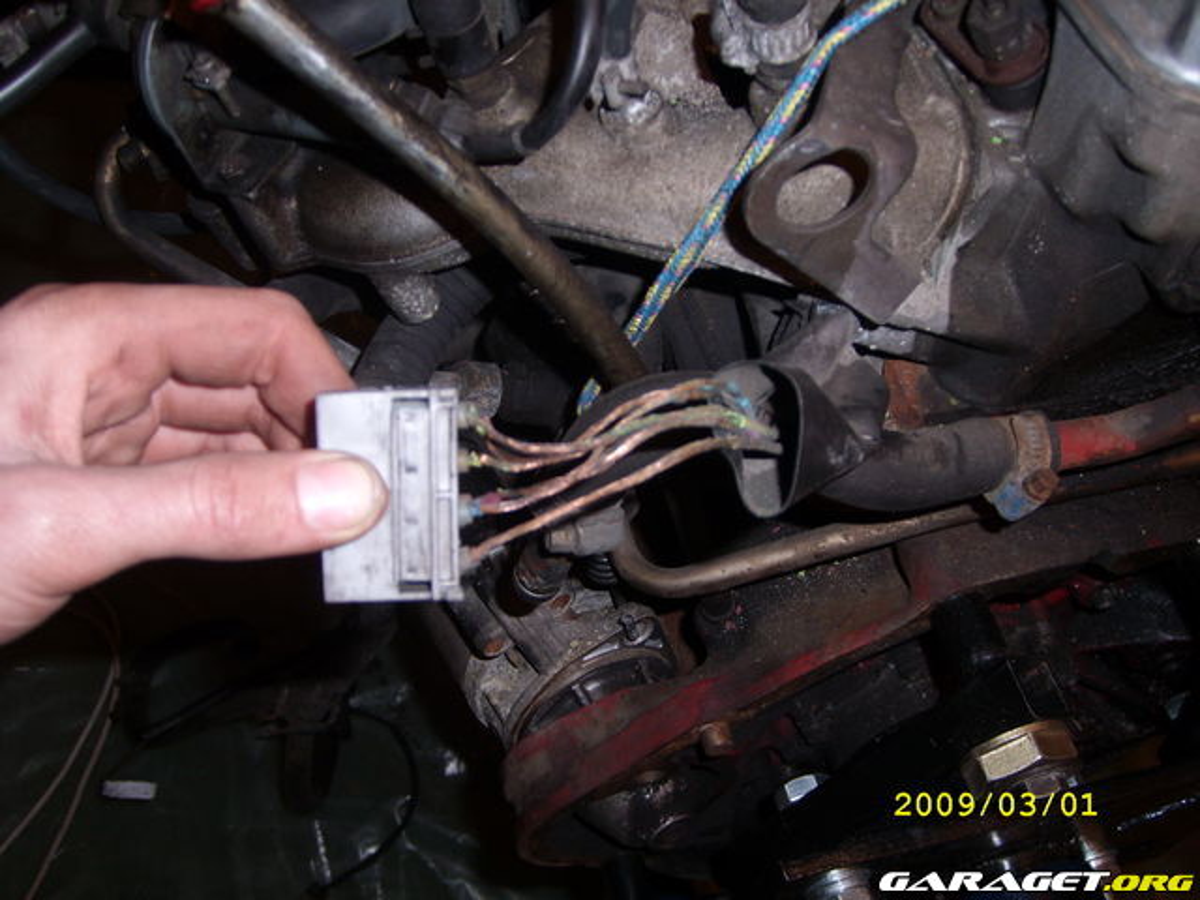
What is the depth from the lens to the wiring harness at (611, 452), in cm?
28.5
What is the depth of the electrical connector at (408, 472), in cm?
26.7
